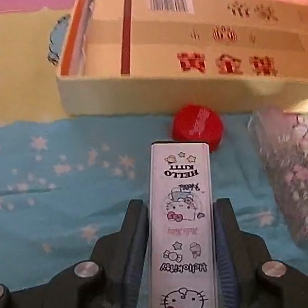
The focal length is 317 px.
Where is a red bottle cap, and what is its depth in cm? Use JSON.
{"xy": [198, 125], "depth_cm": 18.0}
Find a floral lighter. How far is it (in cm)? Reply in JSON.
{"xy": [292, 174], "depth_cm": 16.1}
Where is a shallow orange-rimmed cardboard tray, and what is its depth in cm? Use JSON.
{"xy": [235, 96], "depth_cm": 18.9}
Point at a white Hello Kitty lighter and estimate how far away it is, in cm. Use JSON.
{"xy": [181, 232], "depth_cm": 11.2}
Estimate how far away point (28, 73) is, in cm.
20.5
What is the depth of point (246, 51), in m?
0.24
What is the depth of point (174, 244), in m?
0.11
